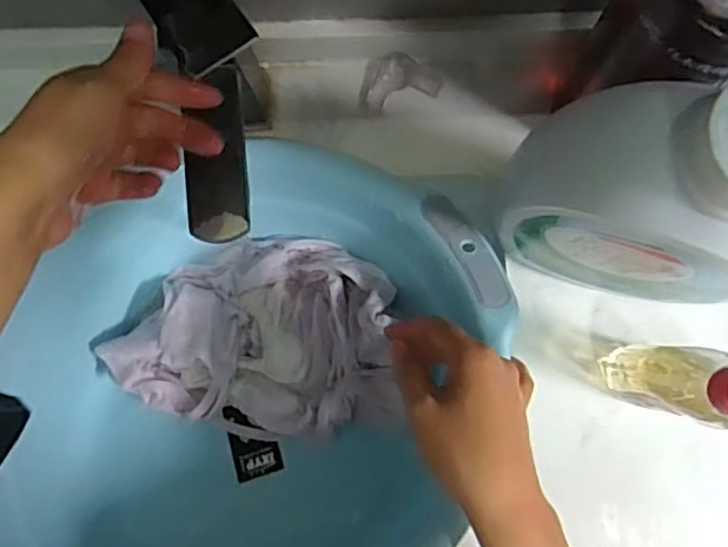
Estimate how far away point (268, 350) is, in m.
0.516
